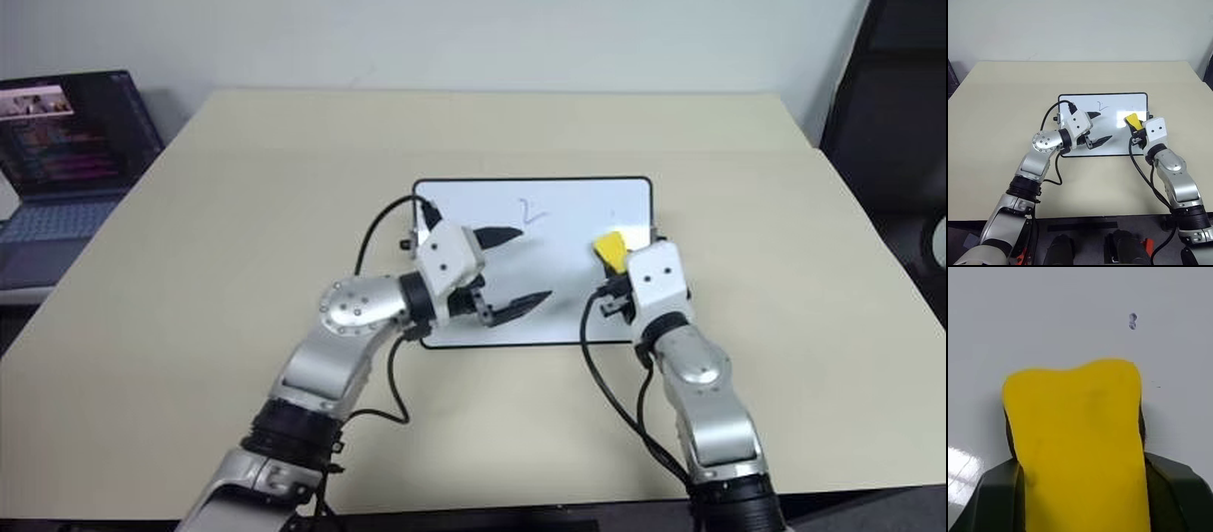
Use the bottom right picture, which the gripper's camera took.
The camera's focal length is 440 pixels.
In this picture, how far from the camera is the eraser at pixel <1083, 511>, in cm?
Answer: Estimated at 9.1 cm.
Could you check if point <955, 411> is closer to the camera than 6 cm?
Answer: Nope.
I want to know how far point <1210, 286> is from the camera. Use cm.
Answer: Looks like 15.3 cm.
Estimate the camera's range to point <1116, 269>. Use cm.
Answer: Looks like 15.4 cm.
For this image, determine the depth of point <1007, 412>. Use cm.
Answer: The camera is 10.6 cm from point <1007, 412>.
